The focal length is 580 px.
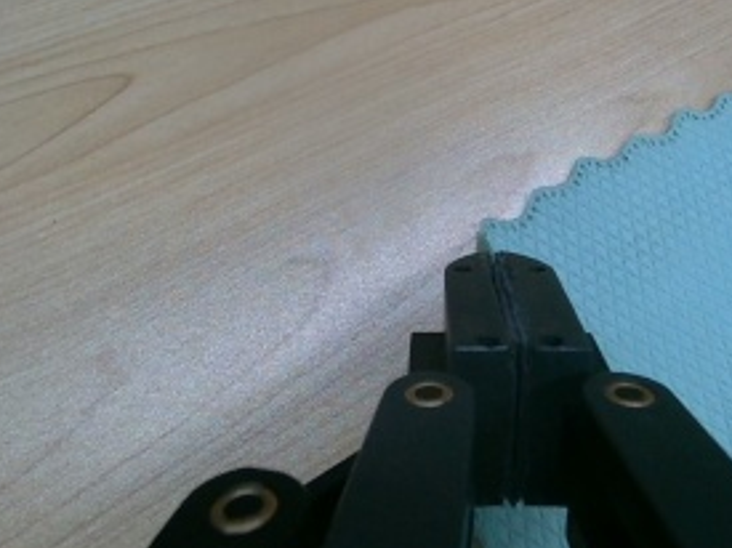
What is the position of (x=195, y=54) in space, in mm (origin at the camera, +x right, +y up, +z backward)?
(-39, 51, -139)

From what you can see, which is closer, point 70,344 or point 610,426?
point 610,426

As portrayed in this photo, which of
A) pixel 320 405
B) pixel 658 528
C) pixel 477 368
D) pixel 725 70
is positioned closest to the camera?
pixel 658 528

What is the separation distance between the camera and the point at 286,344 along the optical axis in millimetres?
112

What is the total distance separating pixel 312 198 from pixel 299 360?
0.035 metres

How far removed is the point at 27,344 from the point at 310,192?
0.195 feet

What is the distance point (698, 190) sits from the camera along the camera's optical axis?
0.120 meters

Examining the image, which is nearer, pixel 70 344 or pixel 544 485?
pixel 544 485

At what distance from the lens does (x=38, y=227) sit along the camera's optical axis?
0.405ft

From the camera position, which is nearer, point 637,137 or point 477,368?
point 477,368

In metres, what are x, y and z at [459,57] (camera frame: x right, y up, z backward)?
(0.023, 0.052, -0.136)

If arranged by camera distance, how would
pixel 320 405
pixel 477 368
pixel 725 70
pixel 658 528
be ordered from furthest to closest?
pixel 725 70, pixel 320 405, pixel 477 368, pixel 658 528

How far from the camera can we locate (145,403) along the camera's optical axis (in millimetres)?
109

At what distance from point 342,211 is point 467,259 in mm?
28

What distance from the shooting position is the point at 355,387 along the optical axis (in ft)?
0.354

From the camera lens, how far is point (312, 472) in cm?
10.3

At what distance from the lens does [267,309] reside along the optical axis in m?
0.114

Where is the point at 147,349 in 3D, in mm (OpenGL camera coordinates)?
(-40, -14, -113)

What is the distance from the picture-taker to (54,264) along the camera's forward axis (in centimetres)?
12.0

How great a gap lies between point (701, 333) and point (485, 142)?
0.199 ft

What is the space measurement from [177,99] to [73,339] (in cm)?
5.6

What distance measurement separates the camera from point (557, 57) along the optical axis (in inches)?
5.31

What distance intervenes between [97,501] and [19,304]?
0.041 metres
